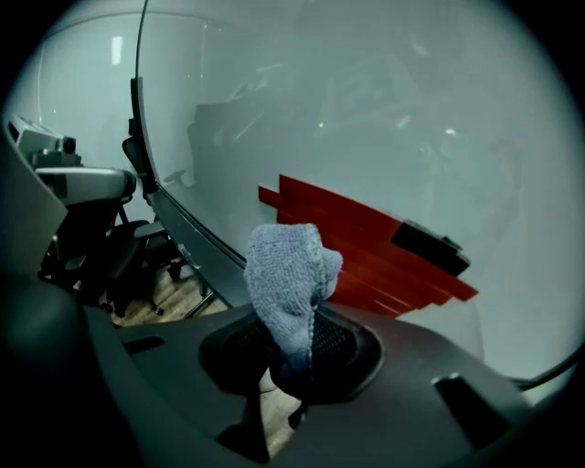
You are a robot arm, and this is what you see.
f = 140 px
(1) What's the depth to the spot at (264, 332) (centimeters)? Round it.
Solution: Depth: 8 centimeters.
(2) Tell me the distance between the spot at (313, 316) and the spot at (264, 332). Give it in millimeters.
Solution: I'd say 33 millimeters.
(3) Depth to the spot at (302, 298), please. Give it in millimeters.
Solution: Roughly 76 millimeters.
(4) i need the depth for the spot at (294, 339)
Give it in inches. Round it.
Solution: Roughly 3 inches from the viewpoint.
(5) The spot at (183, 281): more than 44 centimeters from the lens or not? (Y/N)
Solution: Y.
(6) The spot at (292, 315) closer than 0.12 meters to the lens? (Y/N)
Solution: Y.
